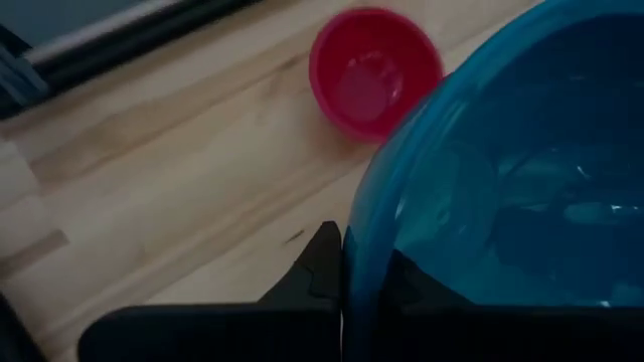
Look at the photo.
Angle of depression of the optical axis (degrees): 77°
